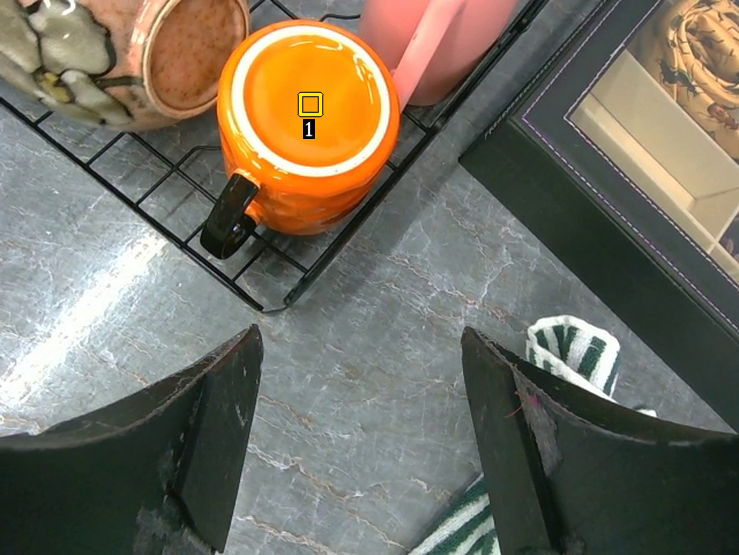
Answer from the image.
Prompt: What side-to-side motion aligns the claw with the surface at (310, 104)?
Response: left: 23 millimetres

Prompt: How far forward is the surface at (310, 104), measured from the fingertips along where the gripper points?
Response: 110 millimetres

